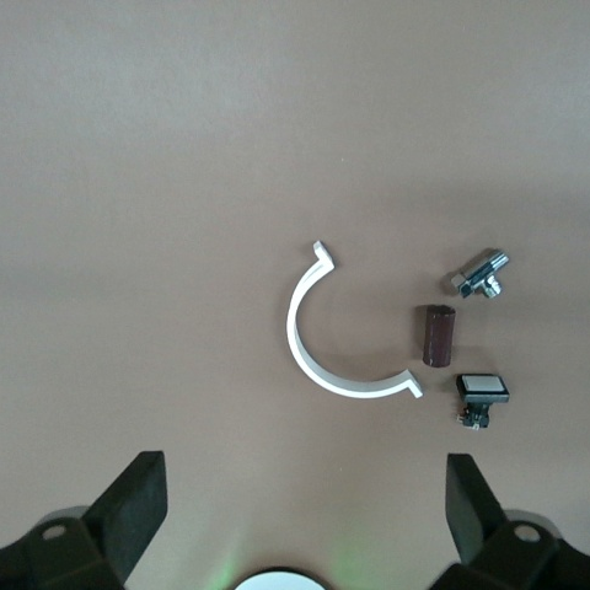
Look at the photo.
Give me the side offset to the white curved clamp at [363, 390], measured from the fingertips.
Options: 0.04 meters to the left | 0.04 meters to the right
0.04 meters to the right
Would the hand remain short of the white curved clamp at [363, 390] following a 0.7 meters forward move along its axis?
Options: No | Yes
No
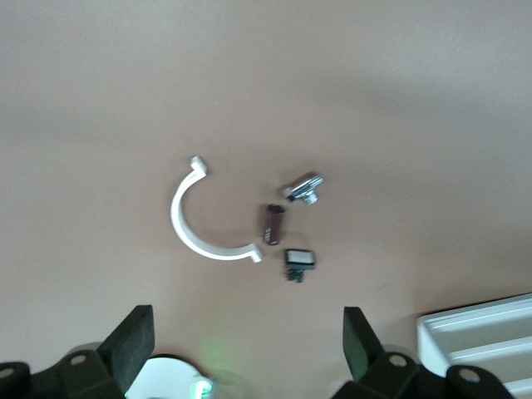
Give me the side offset to the white curved clamp at [193, 241], measured from the fingertips.
Options: 0.11 meters to the left | 0.11 meters to the right
0.11 meters to the left
Would the hand remain short of the white curved clamp at [193, 241] following a 0.7 meters forward move along its axis?
Options: No | Yes
No
